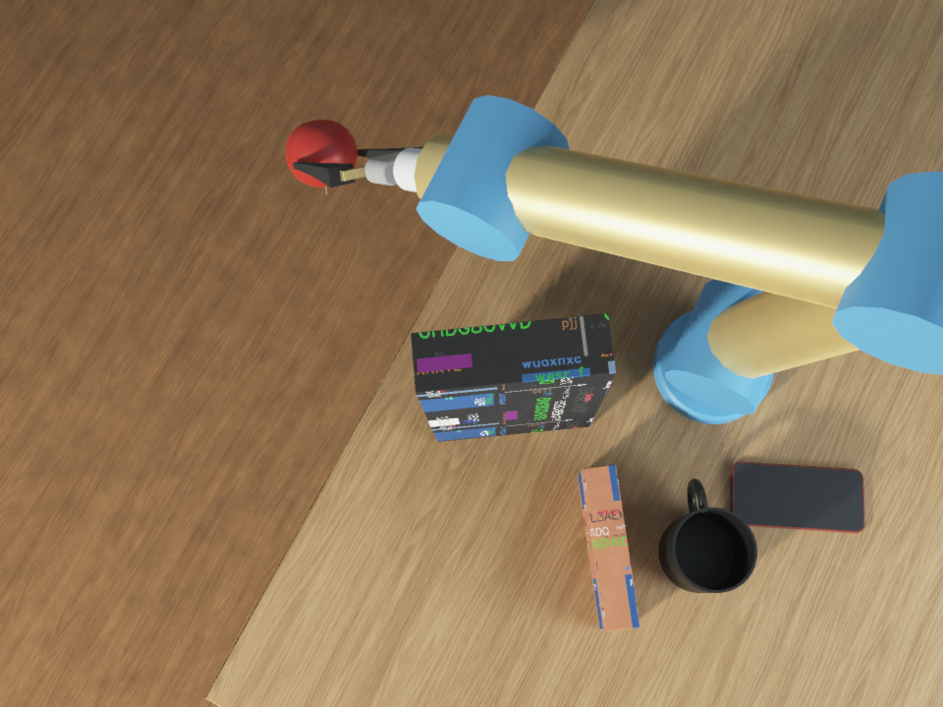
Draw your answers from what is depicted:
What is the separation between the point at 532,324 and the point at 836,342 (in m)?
0.266

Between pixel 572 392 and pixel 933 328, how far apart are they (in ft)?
1.199

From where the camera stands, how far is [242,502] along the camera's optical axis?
6.809ft

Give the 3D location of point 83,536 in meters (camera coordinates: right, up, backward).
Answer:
(-0.812, -0.384, -2.070)

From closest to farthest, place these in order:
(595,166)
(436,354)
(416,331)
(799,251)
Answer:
(799,251) → (595,166) → (436,354) → (416,331)

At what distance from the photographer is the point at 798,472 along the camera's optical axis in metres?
1.168

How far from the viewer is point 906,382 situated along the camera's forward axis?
1198 millimetres

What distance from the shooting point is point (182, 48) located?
2.334 meters

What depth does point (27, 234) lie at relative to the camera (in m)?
2.236

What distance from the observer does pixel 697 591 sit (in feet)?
3.596

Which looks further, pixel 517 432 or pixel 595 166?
pixel 517 432

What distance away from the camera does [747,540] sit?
1.086m

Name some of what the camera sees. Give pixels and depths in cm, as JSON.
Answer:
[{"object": "box", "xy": [513, 376], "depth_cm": 90.7}]

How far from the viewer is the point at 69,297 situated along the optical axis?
2196 millimetres

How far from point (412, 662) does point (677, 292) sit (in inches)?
21.66

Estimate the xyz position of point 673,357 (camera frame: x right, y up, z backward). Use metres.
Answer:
(0.224, -0.005, -1.097)

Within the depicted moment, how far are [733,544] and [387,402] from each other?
1.458 feet

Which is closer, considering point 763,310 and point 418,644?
point 763,310
